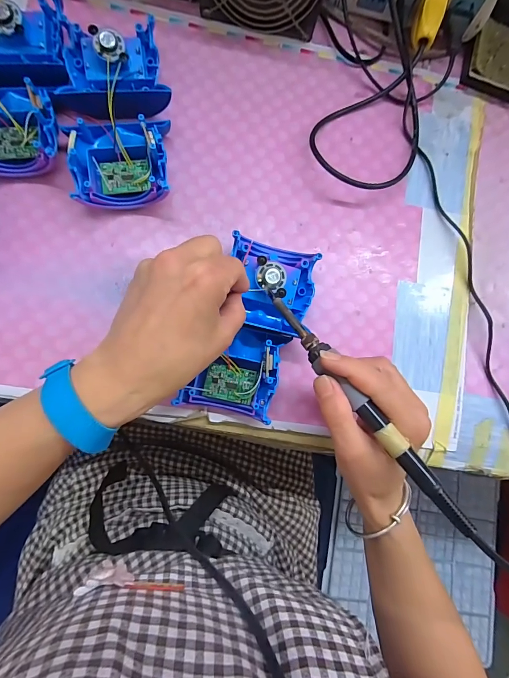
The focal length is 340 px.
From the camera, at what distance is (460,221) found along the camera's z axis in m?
0.36

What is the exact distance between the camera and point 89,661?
149 millimetres

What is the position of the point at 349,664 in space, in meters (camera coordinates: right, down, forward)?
(0.053, 0.180, 0.186)

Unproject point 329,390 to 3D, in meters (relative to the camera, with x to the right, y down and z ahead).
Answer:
(0.053, 0.036, 0.238)

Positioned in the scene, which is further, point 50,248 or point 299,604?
point 50,248

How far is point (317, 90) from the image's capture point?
0.36m

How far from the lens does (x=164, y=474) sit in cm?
44.5

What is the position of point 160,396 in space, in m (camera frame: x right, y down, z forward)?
(-0.057, 0.035, 0.203)

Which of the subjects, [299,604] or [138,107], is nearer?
[299,604]

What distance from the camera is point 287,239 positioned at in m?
0.34

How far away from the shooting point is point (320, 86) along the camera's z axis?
362mm

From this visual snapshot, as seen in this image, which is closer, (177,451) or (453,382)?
(453,382)

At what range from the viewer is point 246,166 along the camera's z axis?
1.126 ft

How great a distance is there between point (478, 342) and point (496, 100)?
0.29 metres

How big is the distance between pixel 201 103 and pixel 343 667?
462mm

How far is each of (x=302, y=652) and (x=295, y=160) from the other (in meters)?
0.40

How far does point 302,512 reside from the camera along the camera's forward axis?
1.494ft

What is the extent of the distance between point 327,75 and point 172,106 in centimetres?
17.0

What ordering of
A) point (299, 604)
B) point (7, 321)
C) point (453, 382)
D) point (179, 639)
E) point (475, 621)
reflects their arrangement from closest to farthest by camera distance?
point (179, 639), point (299, 604), point (7, 321), point (453, 382), point (475, 621)

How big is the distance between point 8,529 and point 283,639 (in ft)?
1.46

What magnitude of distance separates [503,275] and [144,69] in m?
0.42

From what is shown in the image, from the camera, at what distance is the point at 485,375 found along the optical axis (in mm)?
344

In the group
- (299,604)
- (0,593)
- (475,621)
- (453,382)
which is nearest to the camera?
(299,604)
